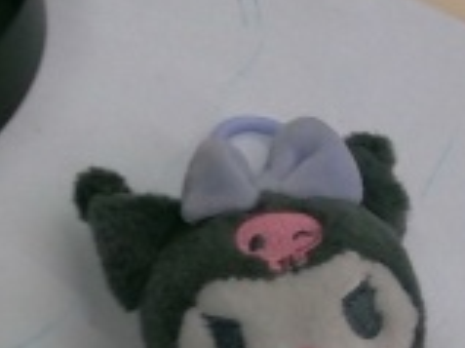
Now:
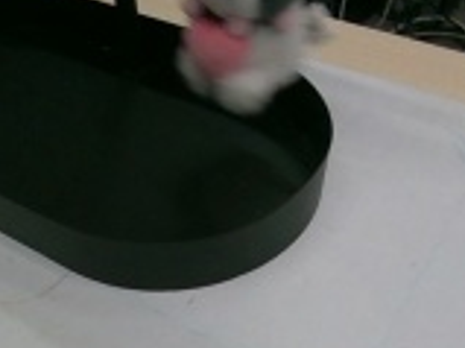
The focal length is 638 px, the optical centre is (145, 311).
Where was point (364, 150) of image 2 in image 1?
[115, 3]
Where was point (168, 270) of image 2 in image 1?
out of view
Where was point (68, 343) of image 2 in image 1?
out of view
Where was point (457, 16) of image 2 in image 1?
out of view
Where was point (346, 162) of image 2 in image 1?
[86, 21]
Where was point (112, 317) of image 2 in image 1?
out of view
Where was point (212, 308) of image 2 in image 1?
out of view
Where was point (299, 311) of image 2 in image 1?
out of view
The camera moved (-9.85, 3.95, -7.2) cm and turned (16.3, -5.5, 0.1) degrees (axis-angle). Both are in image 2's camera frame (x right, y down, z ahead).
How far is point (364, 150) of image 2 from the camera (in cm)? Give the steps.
Match in image 1: (115, 3)
Lens distortion: small
Without the rotation = (115, 3) rotated by (-16.3, 5.5, -0.1) degrees = (176, 205)
Shift in x = 176 − 364 = -188 px
Pixels from centre = 176 − 145 = 31 px
Depth = (focal length × move right − pixels from centre × move ahead) ÷ shift = (638 × (-9.85) − 31 × (-7.2)) ÷ (-188) = (-6284.3 − (-223.2)) ÷ (-188) = -6061.1 ÷ (-188) = 32.2 cm
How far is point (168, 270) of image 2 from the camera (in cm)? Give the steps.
Match in image 1: out of view, so can't triangulate
Estimated depth ≈ 26.4 cm
